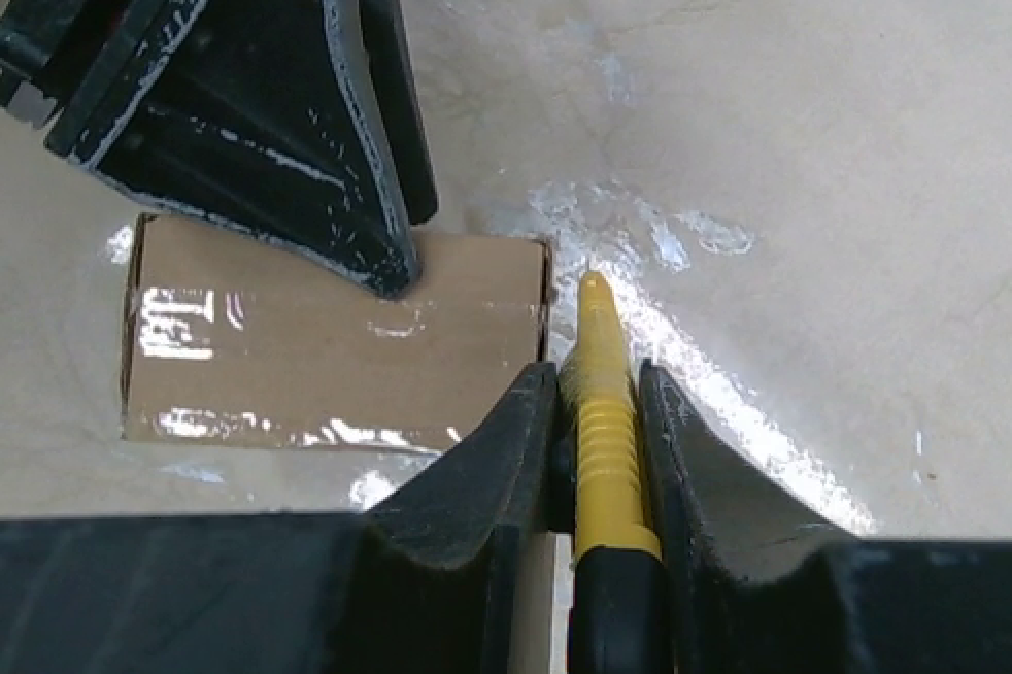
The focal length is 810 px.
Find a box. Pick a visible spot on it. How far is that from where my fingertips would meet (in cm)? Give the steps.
Where the fingertips would meet: at (598, 382), depth: about 14.9 cm
Box: at (252, 349), depth: about 21.3 cm
Forward = object depth - fingertip depth = 21.3 - 14.9 = 6.4 cm
Right of the fingertips: about -9.2 cm
Down from the fingertips: about -0.1 cm
Distance = sqrt(forward^2 + right^2 + down^2) = sqrt(6.4^2 + (-9.2)^2 + (-0.1)^2) = 11.2 cm
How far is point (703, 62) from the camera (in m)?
0.333
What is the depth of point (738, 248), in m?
0.329
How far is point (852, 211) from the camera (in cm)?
33.3
